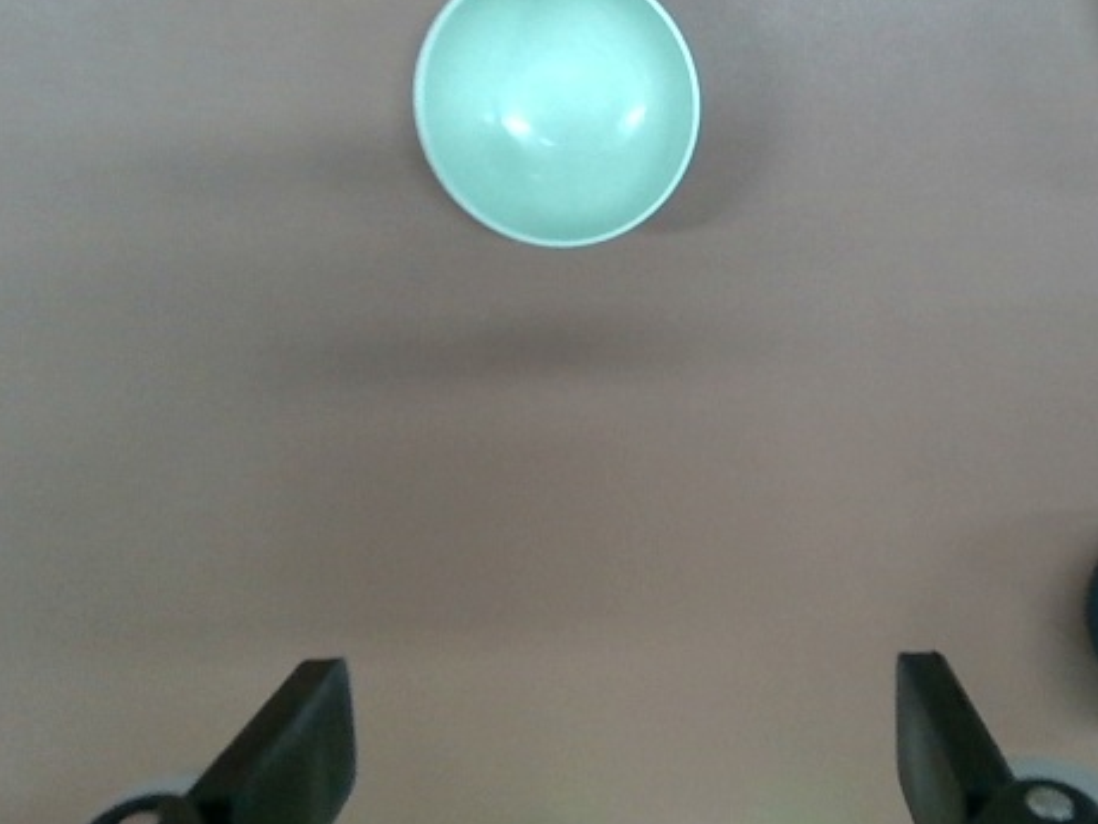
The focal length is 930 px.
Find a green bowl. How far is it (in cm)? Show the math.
Pixel: (557, 82)
Edges: (416, 101), (698, 101)
Size in the image = 698 - 416 = 282 px
True size ≈ 13.8 cm
Distance from the camera = focal length * true size / size in the image = 930 * 13.8 / 282 = 45.5 cm
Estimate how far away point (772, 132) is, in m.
0.491
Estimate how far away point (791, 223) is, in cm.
50.6
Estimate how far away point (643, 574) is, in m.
0.580
